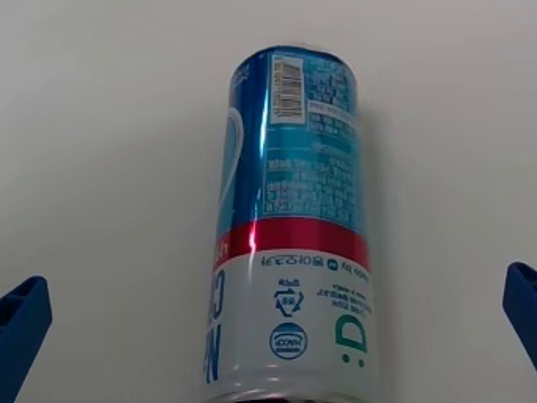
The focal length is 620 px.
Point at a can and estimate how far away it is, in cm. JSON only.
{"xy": [292, 309], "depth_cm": 17.5}
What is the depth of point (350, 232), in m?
0.20
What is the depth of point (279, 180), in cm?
20.2
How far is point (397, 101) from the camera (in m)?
0.28
